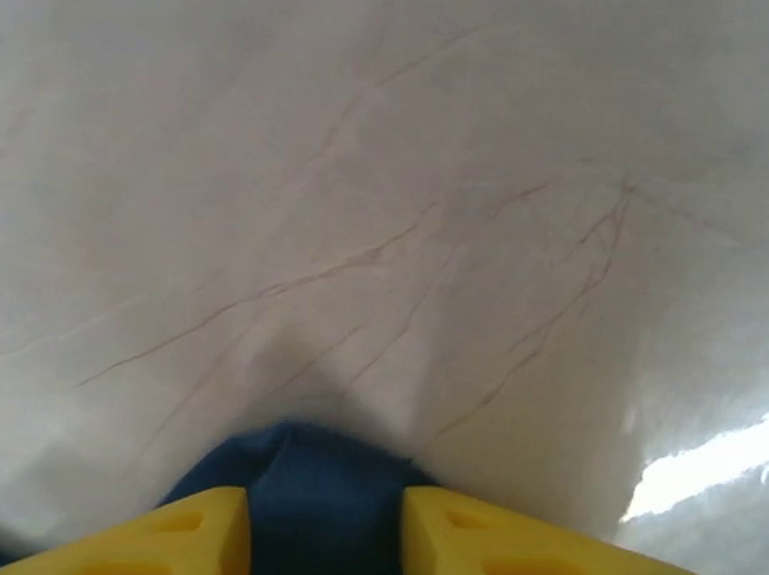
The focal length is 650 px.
From where this photo was taken, how far away is the navy cloth located at (321, 539)? In inches, please. Tell me briefly.
In this image, the depth of the navy cloth located at (321, 539) is roughly 3.6 inches.

